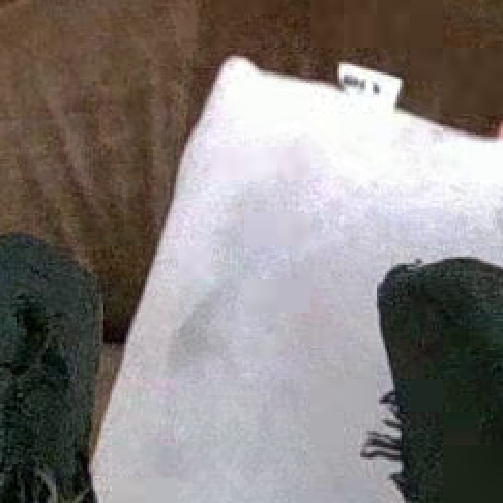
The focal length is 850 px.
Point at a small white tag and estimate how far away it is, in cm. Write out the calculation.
Pixel: (369, 83)
Opposite edges: (337, 74), (400, 95)
Span in the image = √((400 − 337)² + (95 − 74)²) = 66 px
Physical span ≈ 3.1 cm
Distance from the camera = focal length × physical span / span in the image = 850 × 3.1 / 66 = 39.9 cm
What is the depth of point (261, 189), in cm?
35.9
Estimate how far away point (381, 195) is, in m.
0.33
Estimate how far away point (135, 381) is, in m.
0.39
